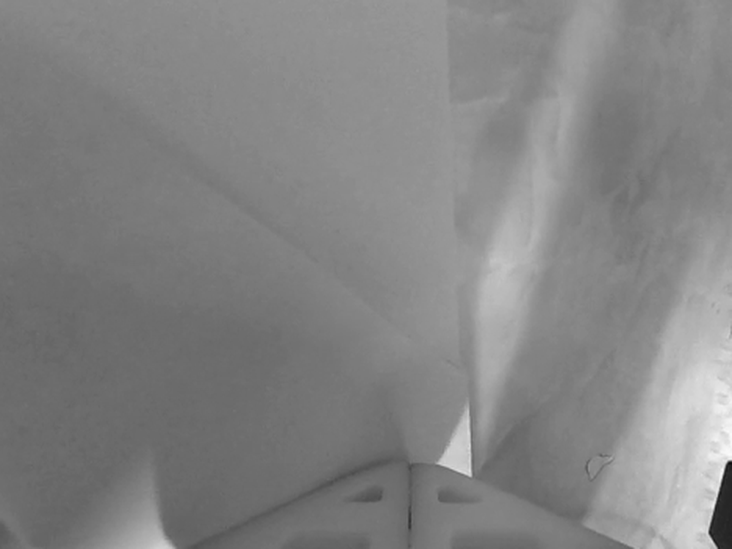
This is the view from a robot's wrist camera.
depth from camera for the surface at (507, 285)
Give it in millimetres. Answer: Around 111 mm
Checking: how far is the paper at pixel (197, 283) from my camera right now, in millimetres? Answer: Around 68 mm
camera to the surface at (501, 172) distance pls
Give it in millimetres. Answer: Around 104 mm
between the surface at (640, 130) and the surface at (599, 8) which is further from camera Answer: The surface at (640, 130)
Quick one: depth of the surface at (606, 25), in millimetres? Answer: Around 122 mm
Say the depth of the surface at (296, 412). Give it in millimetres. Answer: Around 80 mm
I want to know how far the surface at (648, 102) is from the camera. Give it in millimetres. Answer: Around 142 mm
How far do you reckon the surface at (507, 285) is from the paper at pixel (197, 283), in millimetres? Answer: Around 62 mm
